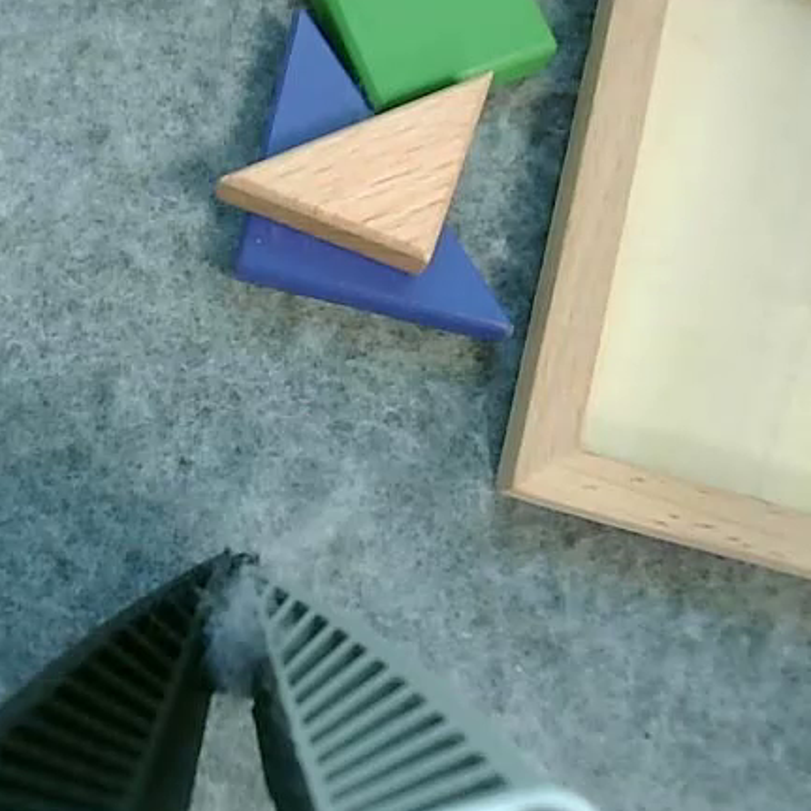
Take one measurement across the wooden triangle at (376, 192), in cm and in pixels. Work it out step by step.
True span ~ 2.4 cm
Endpoints: (350, 126), (406, 269)
Span in pixels = sqrt((406 - 350)**2 + (269 - 126)**2) = 154 px
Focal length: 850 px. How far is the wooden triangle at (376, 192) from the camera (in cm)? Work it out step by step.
Distance from the camera = focal length * true span / span in pixels = 850 * 2.4 / 154 = 13.2 cm
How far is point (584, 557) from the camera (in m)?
0.144
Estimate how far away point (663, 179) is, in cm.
15.3
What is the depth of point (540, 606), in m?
0.142
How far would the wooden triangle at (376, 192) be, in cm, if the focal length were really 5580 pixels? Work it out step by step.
Distance from the camera = focal length * true span / span in pixels = 5580 * 2.4 / 154 = 87.0 cm
